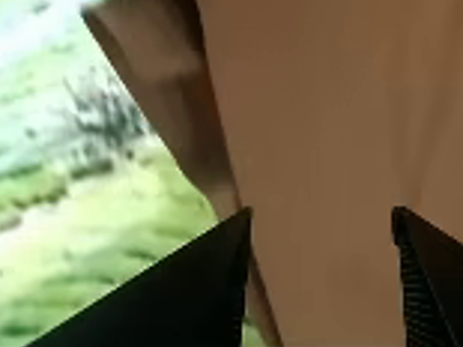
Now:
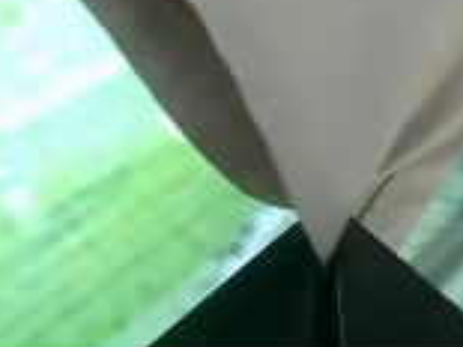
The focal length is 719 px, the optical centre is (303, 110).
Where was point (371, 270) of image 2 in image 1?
on the gripper
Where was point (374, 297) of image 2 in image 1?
on the gripper
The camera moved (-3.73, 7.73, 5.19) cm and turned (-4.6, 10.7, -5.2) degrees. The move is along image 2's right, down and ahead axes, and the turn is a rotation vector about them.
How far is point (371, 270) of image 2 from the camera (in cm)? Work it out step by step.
In image 1: it moves with the camera, so can't triangulate
Estimated depth ≈ 12.8 cm
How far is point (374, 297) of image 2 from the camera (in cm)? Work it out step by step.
In image 1: it moves with the camera, so can't triangulate
Estimated depth ≈ 11.8 cm
